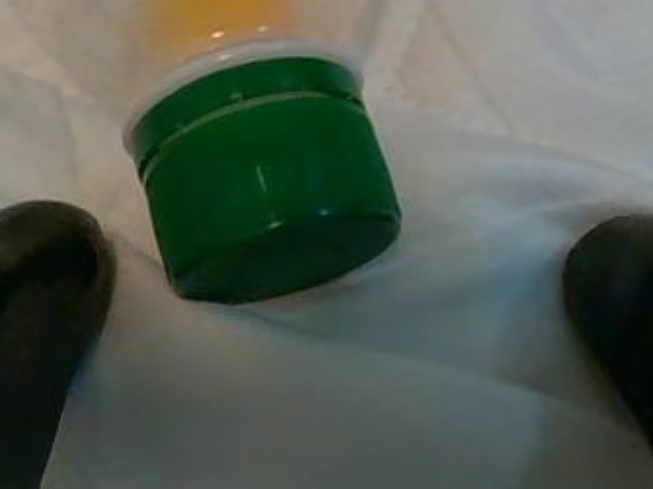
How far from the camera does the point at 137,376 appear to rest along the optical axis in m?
0.100

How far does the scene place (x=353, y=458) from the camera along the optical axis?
9.5cm

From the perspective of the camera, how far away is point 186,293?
0.094m

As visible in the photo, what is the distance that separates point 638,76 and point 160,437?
0.262ft

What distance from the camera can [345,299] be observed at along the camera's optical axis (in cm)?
10.0

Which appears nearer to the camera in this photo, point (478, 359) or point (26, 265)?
point (26, 265)

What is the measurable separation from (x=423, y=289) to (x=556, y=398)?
0.020 meters

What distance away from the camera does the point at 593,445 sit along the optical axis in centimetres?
9.7

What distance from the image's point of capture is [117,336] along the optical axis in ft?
0.332

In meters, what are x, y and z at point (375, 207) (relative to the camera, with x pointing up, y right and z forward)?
(0.004, 0.006, 0.092)

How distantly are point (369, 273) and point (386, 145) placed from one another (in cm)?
1.8

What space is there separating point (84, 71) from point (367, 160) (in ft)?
0.154

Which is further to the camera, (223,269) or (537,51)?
(537,51)

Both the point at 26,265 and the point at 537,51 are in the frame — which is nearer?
the point at 26,265

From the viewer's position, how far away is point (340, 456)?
9.6 cm

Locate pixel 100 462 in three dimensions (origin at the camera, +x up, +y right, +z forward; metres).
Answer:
(-0.026, -0.027, 0.098)

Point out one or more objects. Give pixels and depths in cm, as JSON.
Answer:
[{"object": "green cap", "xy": [262, 172], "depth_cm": 8.8}]

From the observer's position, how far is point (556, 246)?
10.3 cm
